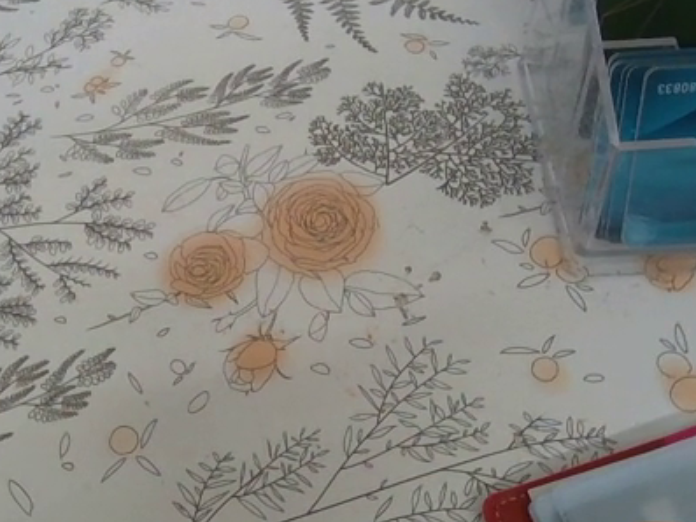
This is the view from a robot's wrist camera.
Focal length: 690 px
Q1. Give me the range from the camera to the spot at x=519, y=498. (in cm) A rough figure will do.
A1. Close to 20 cm.

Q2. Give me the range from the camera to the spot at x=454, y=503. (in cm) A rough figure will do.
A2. Close to 20 cm.

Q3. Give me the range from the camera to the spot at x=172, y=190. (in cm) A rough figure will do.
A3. Close to 25 cm.

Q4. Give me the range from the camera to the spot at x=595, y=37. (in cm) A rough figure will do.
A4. Close to 22 cm.

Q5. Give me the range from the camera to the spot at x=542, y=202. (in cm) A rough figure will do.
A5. Close to 25 cm.

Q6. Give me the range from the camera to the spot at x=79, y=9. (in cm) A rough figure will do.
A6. Close to 29 cm.

